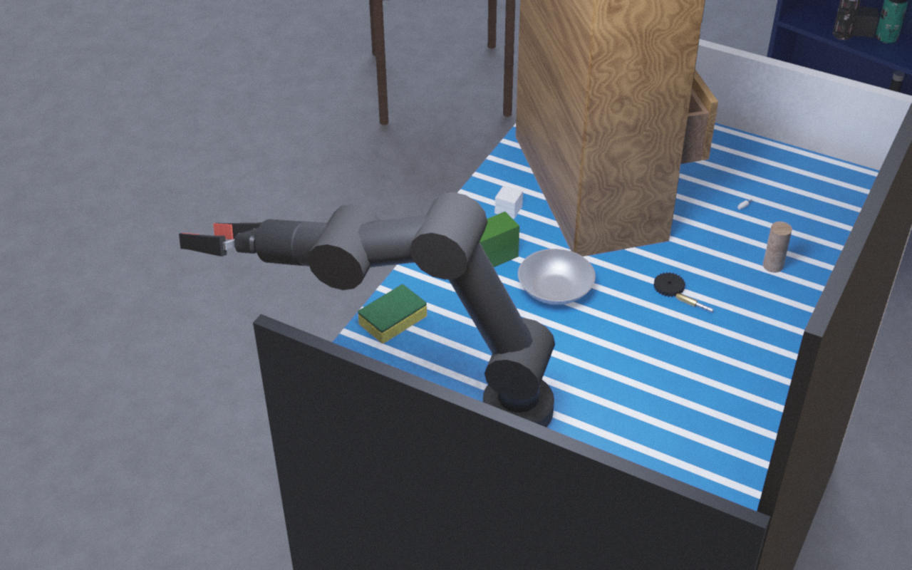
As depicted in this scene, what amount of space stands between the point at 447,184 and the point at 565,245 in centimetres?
149.5

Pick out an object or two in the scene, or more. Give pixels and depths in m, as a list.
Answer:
- gear (669, 284): 2.110 m
- cube (509, 201): 2.225 m

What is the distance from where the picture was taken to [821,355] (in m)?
1.431

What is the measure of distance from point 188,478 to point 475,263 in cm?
141.5

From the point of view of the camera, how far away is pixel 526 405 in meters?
1.866

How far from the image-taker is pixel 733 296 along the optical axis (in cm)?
210.2

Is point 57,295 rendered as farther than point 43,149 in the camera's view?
No

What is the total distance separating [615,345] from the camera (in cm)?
202.2

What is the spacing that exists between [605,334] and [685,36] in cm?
48.3

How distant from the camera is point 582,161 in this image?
2.037 meters

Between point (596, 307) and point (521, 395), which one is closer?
point (521, 395)

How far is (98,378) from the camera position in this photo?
3.116 metres

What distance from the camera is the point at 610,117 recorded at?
1981 mm

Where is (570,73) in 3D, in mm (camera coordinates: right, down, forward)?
(181, -334, 2006)

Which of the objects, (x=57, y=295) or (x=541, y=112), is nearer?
(x=541, y=112)

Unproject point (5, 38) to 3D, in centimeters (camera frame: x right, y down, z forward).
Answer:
(-150.0, -82.0, 422.7)

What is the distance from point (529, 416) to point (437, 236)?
353 millimetres

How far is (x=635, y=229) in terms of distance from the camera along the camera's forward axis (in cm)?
216.2
